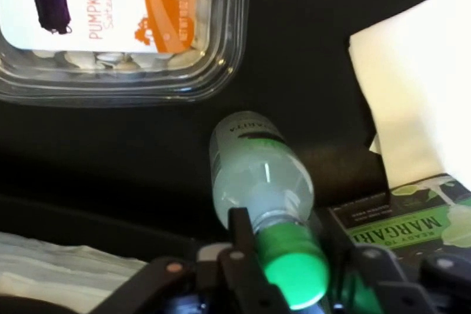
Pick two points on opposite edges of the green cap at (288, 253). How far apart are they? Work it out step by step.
Physical size ≈ 3.0 cm
Edges: (274, 225), (314, 303)
Size in pixels = √((314 − 274)² + (303 − 225)²) = 88 px
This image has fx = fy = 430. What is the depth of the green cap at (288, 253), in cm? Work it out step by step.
Depth = focal length × physical size ÷ size in pixels = 430 × 3.0 ÷ 88 = 14.7 cm
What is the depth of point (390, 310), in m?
0.094
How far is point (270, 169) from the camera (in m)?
0.191
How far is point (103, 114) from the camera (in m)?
0.291
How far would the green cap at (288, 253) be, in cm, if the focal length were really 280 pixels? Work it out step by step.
Depth = focal length × physical size ÷ size in pixels = 280 × 3.0 ÷ 88 = 9.5 cm
